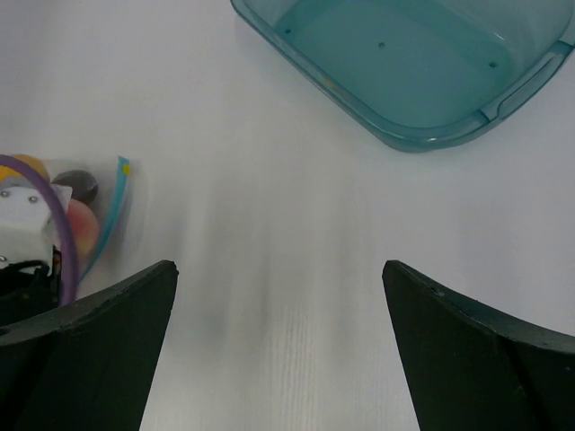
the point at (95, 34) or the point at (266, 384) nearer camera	point at (266, 384)
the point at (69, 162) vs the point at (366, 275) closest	point at (366, 275)
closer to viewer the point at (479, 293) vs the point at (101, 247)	point at (479, 293)
